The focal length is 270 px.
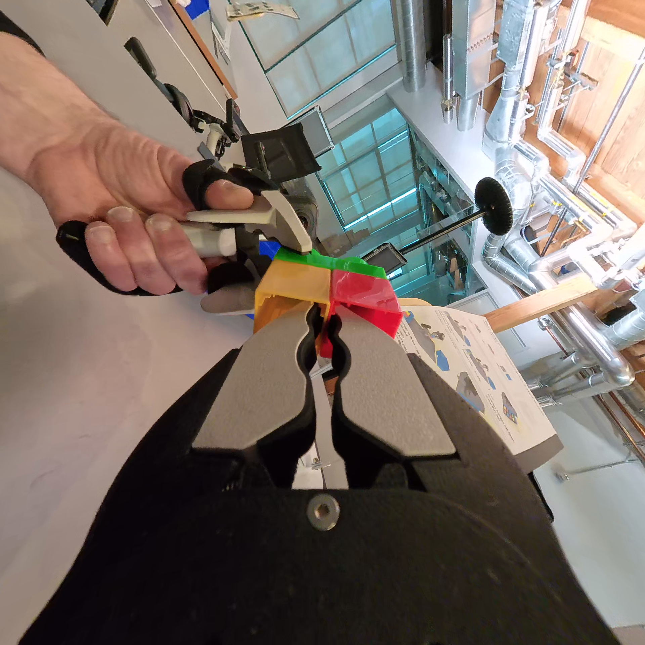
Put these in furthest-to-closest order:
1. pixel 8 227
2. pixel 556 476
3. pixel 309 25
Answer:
pixel 309 25, pixel 556 476, pixel 8 227

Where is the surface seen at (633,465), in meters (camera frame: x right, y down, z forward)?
(3.692, 1.699, 3.210)

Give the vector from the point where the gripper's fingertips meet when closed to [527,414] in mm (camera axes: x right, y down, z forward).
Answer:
(390, 182, 370)

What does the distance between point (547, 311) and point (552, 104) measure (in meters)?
1.886

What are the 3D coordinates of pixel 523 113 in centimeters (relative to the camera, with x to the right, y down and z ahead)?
(191.5, -198.9, 257.7)

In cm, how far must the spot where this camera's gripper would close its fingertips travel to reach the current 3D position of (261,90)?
545.0

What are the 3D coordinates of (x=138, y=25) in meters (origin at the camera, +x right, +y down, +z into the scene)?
(-0.568, -0.919, 0.836)

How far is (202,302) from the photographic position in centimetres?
18.2

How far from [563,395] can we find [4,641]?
4517 millimetres

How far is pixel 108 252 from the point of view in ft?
0.524

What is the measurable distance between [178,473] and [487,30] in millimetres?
4297

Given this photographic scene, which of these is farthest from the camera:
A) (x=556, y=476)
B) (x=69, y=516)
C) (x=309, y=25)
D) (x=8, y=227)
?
(x=309, y=25)

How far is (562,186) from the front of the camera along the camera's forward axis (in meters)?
2.566

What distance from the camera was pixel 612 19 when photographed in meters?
1.921

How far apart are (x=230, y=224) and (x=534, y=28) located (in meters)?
3.349

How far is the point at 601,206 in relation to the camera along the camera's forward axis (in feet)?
8.046

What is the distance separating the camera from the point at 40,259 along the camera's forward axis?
221mm

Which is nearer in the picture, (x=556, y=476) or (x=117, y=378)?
(x=117, y=378)

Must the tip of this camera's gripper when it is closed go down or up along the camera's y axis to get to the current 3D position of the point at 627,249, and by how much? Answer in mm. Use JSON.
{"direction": "up", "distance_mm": 576}

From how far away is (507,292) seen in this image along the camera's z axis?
3.831 m

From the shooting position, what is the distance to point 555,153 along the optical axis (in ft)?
9.563

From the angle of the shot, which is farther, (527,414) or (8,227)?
(527,414)

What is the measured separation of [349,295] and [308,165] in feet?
4.503

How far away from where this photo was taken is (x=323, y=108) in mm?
4703

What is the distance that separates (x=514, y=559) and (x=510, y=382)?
0.618m

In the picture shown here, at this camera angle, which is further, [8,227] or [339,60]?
[339,60]

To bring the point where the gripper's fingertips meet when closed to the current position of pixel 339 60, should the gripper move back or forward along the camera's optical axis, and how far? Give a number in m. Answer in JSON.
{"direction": "forward", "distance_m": 4.116}
